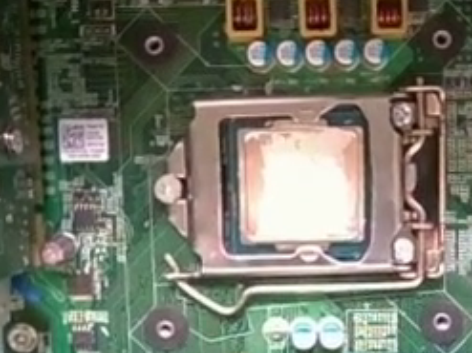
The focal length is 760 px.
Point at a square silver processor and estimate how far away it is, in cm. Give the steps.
Pixel: (302, 168)
Endpoints: (240, 183), (364, 180)
Apparent span = sqrt((364 - 240)**2 + (183 - 180)**2) = 124 px
Actual span ~ 3.2 cm
Distance = focal length * actual span / apparent span = 760 * 3.2 / 124 = 19.6 cm
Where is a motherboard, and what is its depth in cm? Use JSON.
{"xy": [216, 102], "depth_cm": 19.5}
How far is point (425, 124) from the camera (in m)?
0.20
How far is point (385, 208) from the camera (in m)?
0.20
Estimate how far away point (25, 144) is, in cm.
18.6
